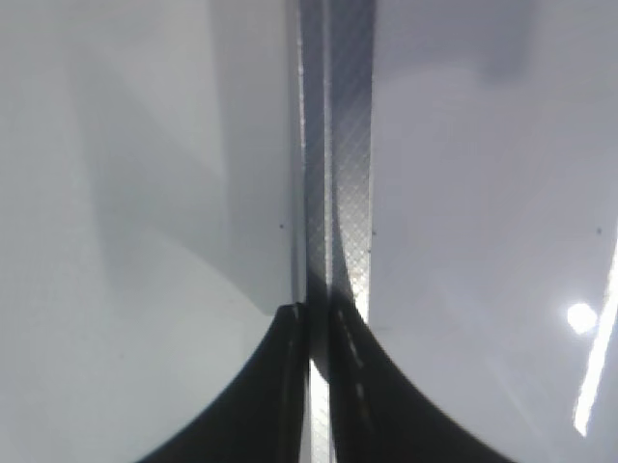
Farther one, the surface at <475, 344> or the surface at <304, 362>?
The surface at <475, 344> lies farther out.

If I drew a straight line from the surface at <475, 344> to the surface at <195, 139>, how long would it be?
Roughly 8.6 centimetres.

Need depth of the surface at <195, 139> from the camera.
Roughly 9.5 centimetres from the viewpoint.

